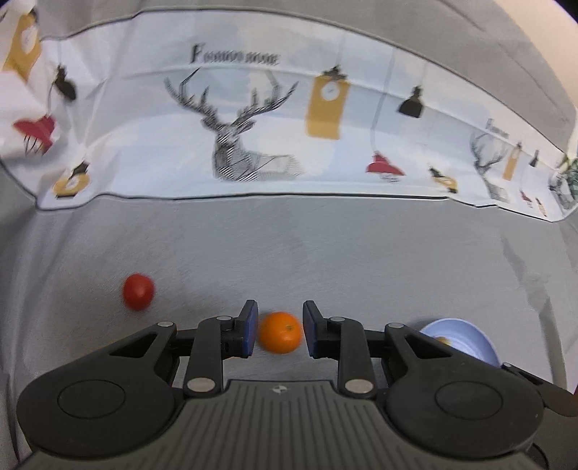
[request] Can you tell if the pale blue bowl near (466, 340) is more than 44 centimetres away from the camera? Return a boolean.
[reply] false
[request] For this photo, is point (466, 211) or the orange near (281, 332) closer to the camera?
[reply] orange near (281, 332)
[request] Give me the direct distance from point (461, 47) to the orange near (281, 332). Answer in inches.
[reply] 22.5
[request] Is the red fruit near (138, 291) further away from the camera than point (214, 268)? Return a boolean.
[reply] false
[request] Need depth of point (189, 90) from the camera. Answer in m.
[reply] 0.331
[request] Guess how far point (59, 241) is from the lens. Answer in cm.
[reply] 22.8
